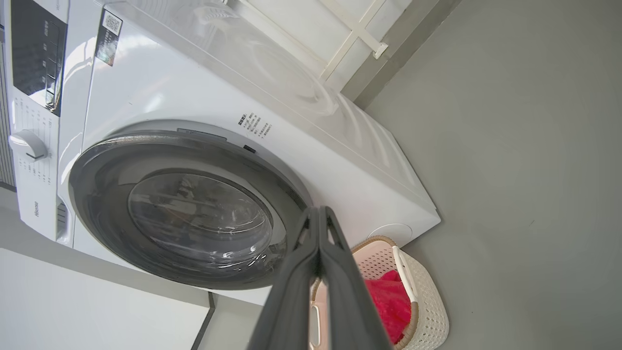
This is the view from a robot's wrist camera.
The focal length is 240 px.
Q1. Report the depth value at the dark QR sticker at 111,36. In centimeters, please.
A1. Depth: 28.8 centimeters.

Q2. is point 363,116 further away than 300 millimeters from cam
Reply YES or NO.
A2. YES

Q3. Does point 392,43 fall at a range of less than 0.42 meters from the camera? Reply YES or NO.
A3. NO

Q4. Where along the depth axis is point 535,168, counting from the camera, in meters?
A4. 0.416 meters or so.

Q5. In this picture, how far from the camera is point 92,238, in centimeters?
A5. Maybe 51.7 centimeters.

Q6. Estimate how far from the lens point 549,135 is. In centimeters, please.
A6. Point 549,135 sits about 41.8 centimeters away.

